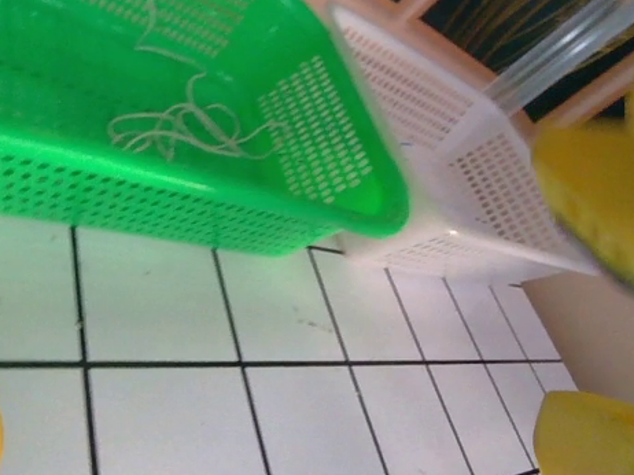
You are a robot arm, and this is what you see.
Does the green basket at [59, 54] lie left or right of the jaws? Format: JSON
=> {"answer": "left"}
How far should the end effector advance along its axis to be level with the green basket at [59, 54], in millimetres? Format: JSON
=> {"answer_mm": 319}
